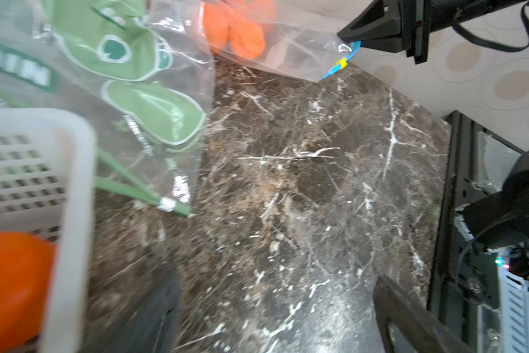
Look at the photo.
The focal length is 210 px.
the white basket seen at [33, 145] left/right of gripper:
left
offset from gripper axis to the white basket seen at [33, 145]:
19.0 centimeters left; 2.5 centimeters up
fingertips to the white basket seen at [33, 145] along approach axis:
9.4 centimeters
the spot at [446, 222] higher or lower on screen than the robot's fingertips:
higher
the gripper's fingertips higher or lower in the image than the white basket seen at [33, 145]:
lower
